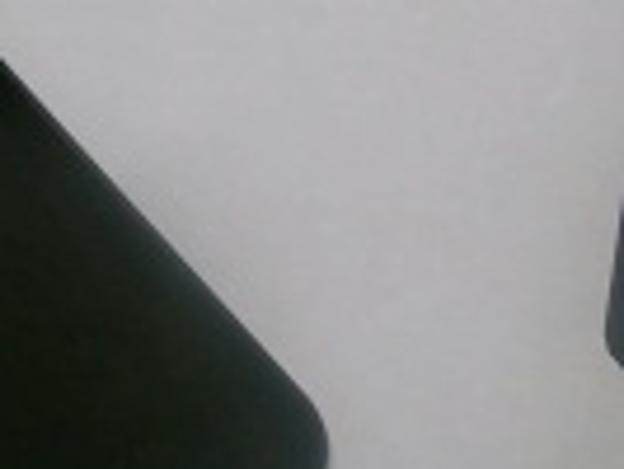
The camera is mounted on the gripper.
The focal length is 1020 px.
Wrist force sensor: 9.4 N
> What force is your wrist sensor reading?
My wrist force sensor reads 9.4 N.
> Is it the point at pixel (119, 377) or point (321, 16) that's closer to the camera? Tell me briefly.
The point at pixel (119, 377), it seems.
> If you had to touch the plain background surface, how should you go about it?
Slowly, with light contact.
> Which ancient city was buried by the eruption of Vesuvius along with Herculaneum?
Pompeii
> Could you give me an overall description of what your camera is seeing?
I see a plain, pale grey surface filling most of a slightly blurry view. A very dark shape with a straight slanted edge and a rounded corner takes up the lower left, and a sliver of something grey shows at the right edge.
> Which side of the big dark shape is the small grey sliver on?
The small grey sliver is to the right of the big dark shape.
